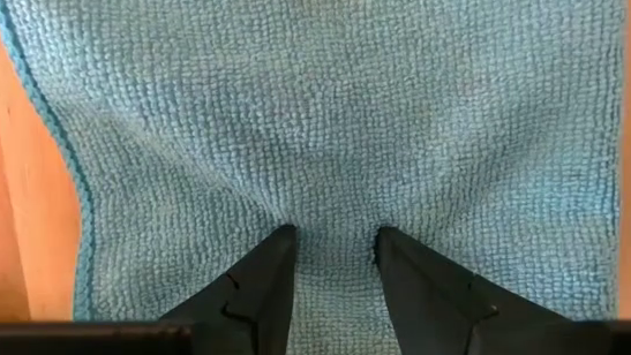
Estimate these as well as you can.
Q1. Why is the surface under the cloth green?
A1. It's orange, not green.

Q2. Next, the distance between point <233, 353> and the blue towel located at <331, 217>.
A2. 6.2 cm

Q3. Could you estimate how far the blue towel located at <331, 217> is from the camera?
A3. 10.5 cm

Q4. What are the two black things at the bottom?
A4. They are the fingers of the gripper.

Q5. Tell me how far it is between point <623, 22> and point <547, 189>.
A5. 4.6 cm

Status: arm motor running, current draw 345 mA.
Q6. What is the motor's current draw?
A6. The motor's current draw is 345 mA.

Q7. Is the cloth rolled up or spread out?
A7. The cloth is spread out, with some wrinkles near the gripper.

